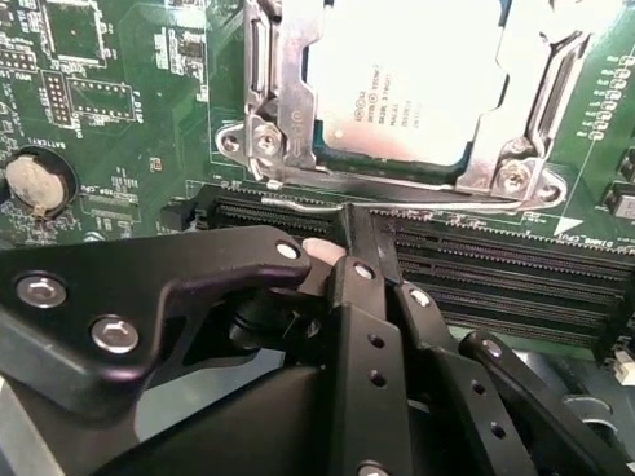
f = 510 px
Relative to the camera, point (304, 128) sits at a depth of fourteen centimetres.
The distance from the camera to point (62, 115) is sixteen centimetres.
From where the picture was taken, the green board at (93, 98) is about sixteen centimetres away.
The camera is separated from point (312, 100) by fourteen centimetres.
Going straight from point (446, 128) to the green board at (93, 98) covers eleven centimetres.
For point (309, 141) versus point (89, 422), the deeper object is point (309, 141).
